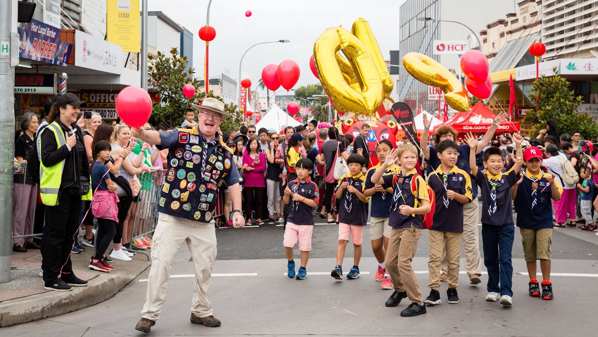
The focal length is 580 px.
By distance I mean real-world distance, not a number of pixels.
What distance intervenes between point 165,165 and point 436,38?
2027 inches

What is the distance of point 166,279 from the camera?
5.18m

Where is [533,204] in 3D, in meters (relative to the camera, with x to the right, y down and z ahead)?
(2.62, 0.40, 6.49)

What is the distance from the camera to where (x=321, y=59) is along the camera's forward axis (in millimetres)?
6418

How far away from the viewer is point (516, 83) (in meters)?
28.3

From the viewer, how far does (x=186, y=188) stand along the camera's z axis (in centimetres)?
527

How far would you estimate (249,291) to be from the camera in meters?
6.77

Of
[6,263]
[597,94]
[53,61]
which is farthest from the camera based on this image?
[597,94]

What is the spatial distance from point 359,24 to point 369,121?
3.19 m

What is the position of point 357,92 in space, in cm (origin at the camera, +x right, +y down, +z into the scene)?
(66, -85, 655)

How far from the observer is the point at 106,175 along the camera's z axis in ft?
24.0

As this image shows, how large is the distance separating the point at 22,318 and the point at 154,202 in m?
4.35

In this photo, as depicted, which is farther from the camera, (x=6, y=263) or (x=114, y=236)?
(x=114, y=236)

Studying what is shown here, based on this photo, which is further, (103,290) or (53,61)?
(53,61)

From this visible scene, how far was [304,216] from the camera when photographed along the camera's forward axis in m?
7.57

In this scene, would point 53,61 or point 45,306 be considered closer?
point 45,306

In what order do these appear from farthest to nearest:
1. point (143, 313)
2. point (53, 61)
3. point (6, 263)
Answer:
1. point (53, 61)
2. point (6, 263)
3. point (143, 313)

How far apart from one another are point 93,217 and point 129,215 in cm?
51

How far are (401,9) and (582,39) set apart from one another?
57.6 m

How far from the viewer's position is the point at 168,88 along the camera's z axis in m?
15.1

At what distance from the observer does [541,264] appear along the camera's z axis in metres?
6.52

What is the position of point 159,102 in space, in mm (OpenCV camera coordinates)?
(-3665, -1742, 15266)

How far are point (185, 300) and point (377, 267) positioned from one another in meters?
2.94
